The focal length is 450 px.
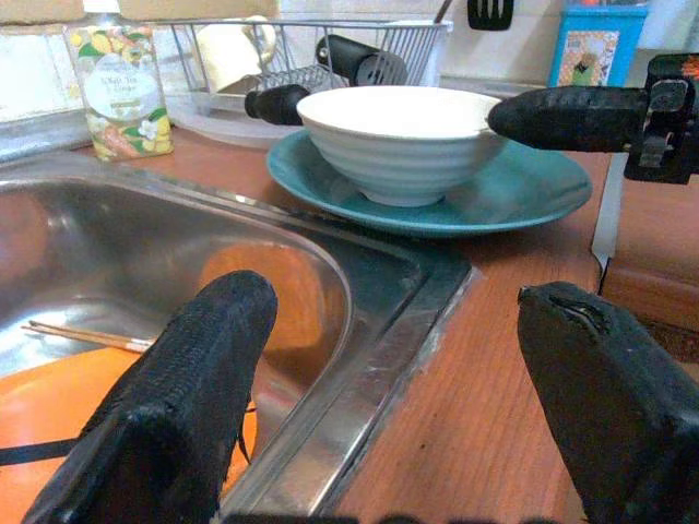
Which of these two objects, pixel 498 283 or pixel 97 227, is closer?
pixel 498 283

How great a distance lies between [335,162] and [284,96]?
19.6 cm

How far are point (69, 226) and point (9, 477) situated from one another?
0.701 ft

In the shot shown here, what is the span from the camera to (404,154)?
0.267 m

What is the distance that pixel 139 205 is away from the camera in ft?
1.229

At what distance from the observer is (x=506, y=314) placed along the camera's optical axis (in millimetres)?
236

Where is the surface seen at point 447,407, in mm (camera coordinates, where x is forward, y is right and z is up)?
(184, 39, -60)

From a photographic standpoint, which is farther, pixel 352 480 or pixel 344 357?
pixel 344 357

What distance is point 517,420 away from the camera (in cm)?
17.8

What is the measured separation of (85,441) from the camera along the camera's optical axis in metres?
0.055

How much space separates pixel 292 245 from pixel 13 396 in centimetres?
24.5

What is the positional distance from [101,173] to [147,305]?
0.131 m

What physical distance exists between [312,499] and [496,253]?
19.7cm

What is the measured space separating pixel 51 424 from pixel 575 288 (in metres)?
0.370

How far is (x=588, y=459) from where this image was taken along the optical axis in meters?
0.074

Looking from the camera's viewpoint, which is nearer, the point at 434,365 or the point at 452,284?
the point at 434,365

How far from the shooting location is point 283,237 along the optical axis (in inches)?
12.06

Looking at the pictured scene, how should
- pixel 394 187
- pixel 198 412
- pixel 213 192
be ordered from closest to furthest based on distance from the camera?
1. pixel 198 412
2. pixel 394 187
3. pixel 213 192

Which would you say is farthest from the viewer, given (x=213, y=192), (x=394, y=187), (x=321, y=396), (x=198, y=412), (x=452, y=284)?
(x=213, y=192)

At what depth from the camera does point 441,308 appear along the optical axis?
0.765 feet

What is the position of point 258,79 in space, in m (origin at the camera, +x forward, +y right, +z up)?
(0.557, -0.123, 0.237)

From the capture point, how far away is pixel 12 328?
396mm

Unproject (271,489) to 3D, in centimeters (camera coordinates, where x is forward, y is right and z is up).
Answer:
(14.8, -2.8, -7.6)
